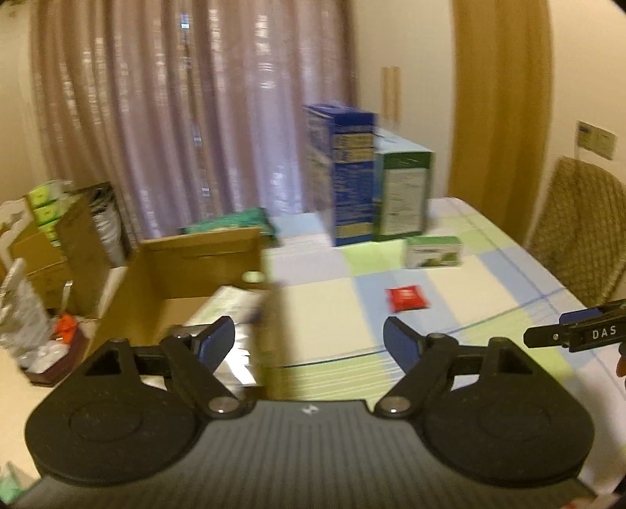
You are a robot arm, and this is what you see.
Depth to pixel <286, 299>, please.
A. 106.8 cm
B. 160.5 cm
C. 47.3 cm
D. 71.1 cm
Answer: C.
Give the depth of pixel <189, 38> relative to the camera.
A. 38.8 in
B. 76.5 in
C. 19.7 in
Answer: A.
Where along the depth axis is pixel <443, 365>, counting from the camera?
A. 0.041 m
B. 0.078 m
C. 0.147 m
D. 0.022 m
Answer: B.
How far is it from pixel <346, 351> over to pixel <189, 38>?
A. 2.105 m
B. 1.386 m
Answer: B.
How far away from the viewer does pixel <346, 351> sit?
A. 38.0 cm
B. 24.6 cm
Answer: A.
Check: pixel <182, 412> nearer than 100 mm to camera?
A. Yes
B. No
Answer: A.
